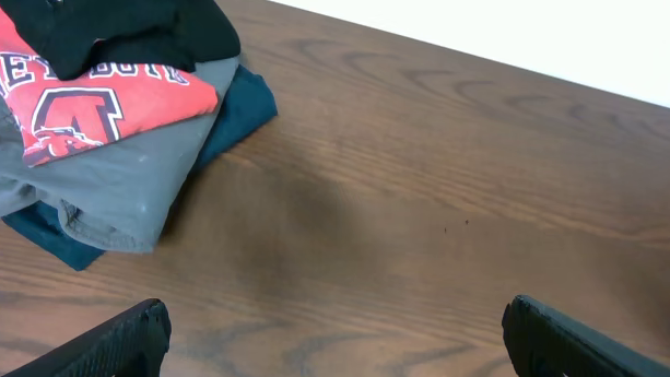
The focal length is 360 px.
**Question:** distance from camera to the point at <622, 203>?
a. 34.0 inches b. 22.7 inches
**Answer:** b.

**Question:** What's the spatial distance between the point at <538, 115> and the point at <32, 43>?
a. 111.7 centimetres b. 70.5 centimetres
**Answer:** b.

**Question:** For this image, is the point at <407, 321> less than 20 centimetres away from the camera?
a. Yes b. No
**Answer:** b.

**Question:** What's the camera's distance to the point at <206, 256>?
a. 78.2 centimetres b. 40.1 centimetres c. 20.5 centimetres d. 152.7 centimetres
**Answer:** b.

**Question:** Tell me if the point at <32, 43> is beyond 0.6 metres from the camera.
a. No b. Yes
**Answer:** a.

